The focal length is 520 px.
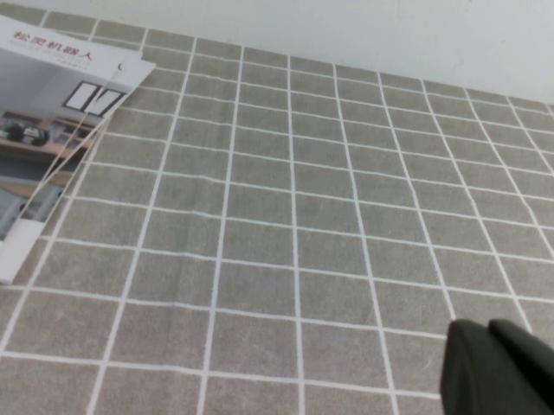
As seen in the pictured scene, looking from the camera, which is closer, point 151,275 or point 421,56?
point 151,275

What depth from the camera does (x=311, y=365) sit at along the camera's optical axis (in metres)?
0.241

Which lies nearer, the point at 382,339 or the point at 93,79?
the point at 382,339

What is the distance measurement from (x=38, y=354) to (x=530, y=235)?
30.4cm

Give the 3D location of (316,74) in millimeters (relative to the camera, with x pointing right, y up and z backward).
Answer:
(35, 125, -454)

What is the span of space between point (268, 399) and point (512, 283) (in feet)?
0.575

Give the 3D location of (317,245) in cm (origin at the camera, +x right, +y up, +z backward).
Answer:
(2.4, -1.5, -30.0)

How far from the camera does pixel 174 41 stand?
439mm

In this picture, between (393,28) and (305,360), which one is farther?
(393,28)

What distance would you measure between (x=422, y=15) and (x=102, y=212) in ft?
1.086

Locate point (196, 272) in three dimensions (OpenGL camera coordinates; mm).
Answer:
(-40, -27, -265)

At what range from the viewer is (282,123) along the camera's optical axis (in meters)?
0.386

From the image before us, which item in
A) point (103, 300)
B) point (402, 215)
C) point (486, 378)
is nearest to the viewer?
point (486, 378)

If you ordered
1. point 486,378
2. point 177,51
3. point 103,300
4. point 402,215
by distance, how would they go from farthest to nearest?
point 177,51, point 402,215, point 103,300, point 486,378

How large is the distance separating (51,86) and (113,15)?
0.126 meters

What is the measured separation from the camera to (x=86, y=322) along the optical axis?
231 millimetres

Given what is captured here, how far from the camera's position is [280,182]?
0.333m

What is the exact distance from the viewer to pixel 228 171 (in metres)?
0.328

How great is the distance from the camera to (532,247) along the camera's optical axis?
34.5 cm

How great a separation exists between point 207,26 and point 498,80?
27.4 cm

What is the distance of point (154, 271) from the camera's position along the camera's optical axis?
10.21 inches

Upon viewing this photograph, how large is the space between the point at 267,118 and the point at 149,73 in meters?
0.094

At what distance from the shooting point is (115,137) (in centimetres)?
32.8
